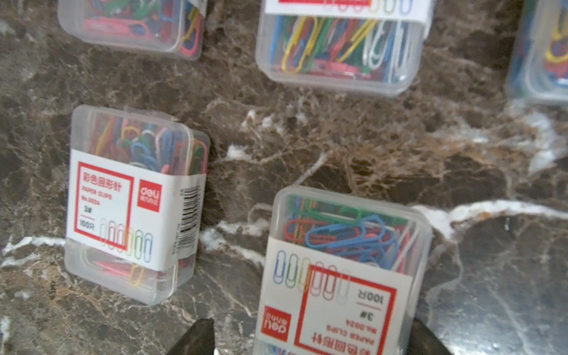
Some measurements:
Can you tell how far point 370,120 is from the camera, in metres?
~0.099 m

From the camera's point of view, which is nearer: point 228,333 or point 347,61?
point 347,61

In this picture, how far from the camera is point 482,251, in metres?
~0.089 m

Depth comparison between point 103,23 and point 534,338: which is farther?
point 103,23

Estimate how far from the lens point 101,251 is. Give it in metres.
~0.111 m

